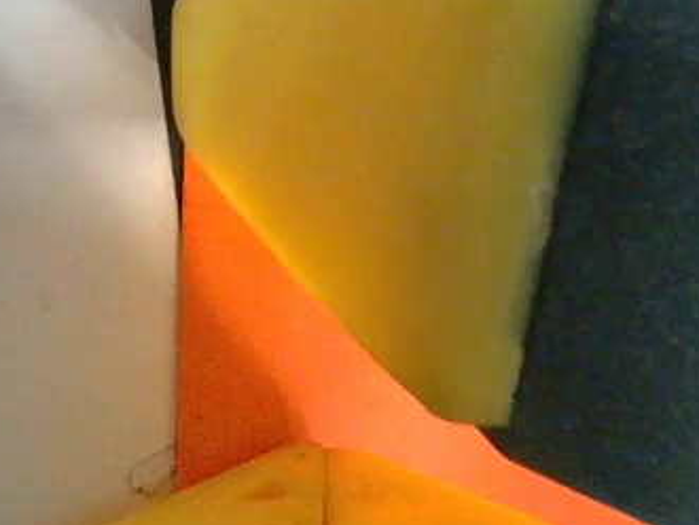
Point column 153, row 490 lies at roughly 3.3 inches from the camera.
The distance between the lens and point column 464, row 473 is 4.5 inches.
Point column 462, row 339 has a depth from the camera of 2.1 inches.
